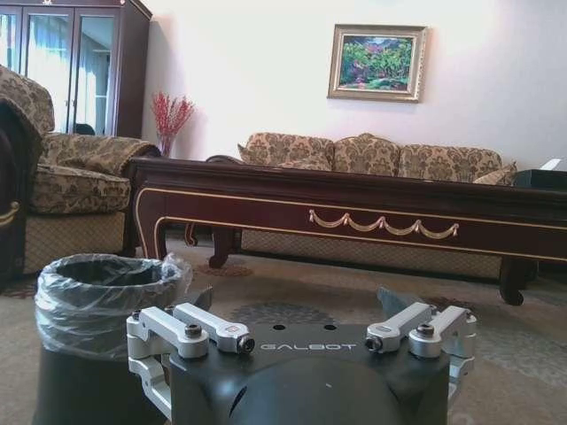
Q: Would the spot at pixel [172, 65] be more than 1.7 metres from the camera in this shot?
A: yes
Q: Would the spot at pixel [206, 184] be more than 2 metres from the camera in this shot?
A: no
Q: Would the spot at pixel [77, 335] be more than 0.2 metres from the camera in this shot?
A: yes
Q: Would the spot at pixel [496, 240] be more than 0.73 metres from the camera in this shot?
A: yes
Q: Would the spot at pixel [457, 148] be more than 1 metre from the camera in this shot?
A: yes
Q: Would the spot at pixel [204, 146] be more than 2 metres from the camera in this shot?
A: yes
